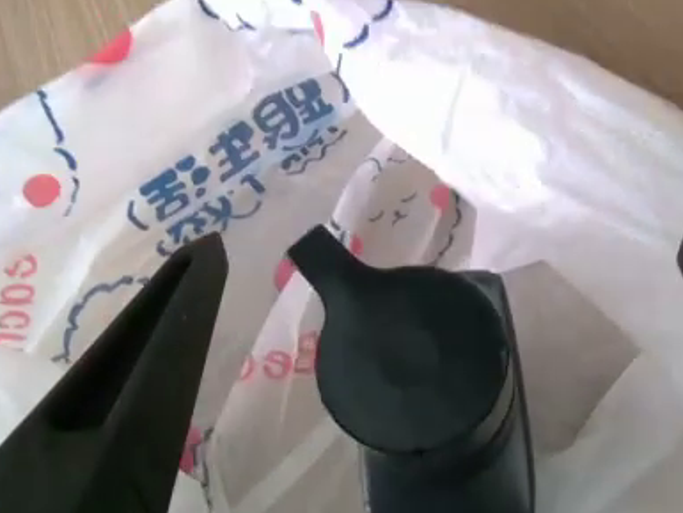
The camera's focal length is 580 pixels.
Pixel x=550, y=297 and pixel x=380, y=281: distance? Use cm.
13.5
Less than 50 centimetres between the lens and pixel x=361, y=233?
yes
Taking depth into account, what's the distance between pixel x=580, y=107 and pixel x=263, y=494? Use cm.
16.5
Estimate the distance that separates pixel x=424, y=94 and pixel x=361, y=233. Use cm.
7.6
Can you see whether pixel x=580, y=107 or pixel x=243, y=267 is farther from the camera?
pixel x=243, y=267
